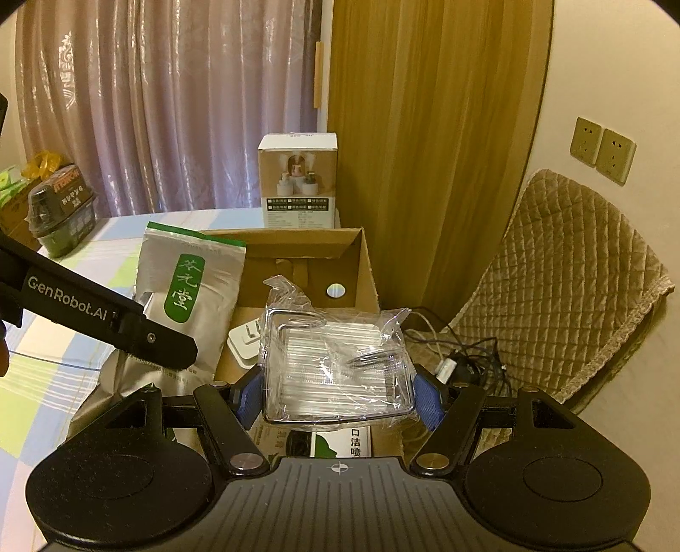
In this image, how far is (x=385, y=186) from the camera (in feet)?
2.295

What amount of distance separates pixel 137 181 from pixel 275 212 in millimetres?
1322

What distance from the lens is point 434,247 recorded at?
0.824 meters

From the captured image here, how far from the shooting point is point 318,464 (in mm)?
57

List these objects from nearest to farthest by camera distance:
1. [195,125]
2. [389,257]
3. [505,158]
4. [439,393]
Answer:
1. [439,393]
2. [505,158]
3. [389,257]
4. [195,125]

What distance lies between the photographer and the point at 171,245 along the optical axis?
20.0 cm

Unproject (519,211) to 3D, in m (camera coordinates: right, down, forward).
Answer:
(0.414, -0.190, 0.630)

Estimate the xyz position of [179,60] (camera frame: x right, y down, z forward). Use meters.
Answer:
(-0.736, -1.082, 1.033)

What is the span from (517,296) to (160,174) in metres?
1.644

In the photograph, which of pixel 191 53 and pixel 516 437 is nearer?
pixel 516 437

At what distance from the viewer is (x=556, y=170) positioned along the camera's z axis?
1.834ft

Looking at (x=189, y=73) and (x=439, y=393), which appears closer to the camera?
(x=439, y=393)

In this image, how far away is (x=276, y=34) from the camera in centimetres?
102.9

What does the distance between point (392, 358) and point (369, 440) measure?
6.98 inches

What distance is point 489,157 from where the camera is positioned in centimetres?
65.7

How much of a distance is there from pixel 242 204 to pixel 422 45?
1.301 metres

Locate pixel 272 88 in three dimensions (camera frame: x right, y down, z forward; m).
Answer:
(-0.301, -0.931, 1.202)

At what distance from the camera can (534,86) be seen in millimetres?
526

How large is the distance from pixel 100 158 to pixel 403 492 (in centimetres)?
191.2

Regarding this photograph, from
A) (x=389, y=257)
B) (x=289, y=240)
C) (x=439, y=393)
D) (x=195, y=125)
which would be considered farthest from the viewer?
(x=195, y=125)

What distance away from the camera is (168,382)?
0.159 m

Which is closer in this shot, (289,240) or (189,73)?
(289,240)

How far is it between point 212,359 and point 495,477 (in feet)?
0.584
